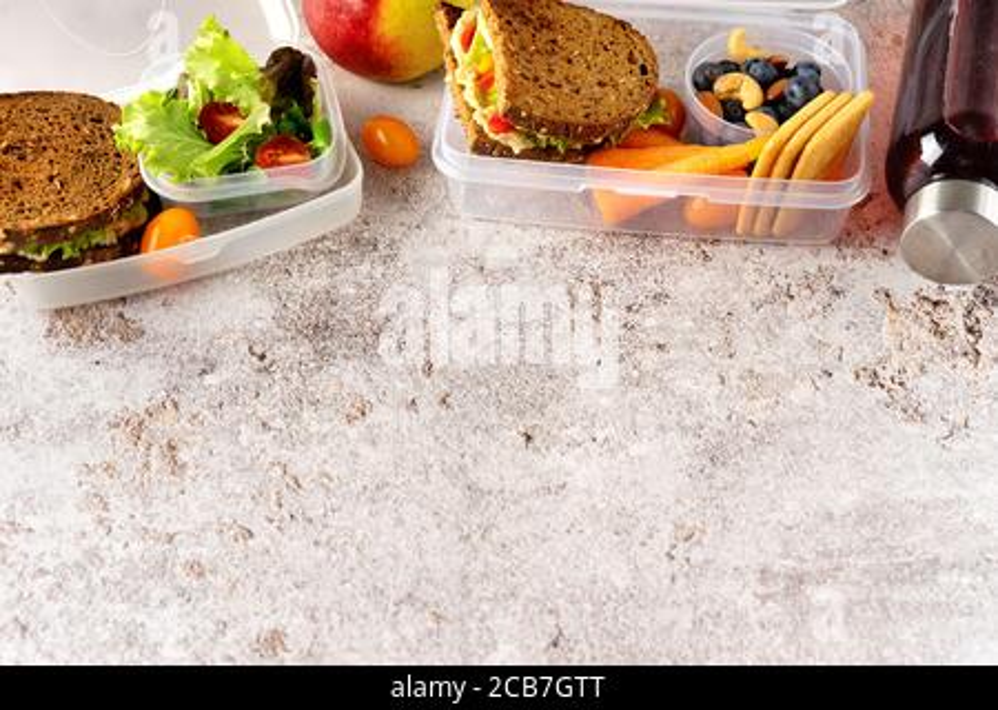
The straight-line distance between the clear plastic container at (775, 45) and the leafy salad at (229, 114) is 26cm.
Relative to the camera, the leafy salad sits at a depth of 97cm.
In camera coordinates, the point at (355, 83) has a depth of 105cm.
